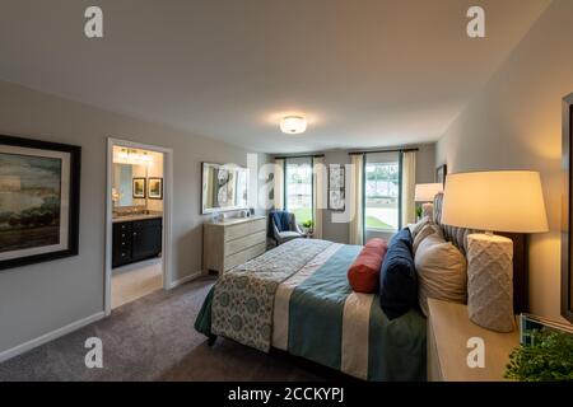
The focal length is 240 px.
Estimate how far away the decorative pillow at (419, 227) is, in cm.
264.8
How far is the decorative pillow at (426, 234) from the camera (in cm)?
220.5
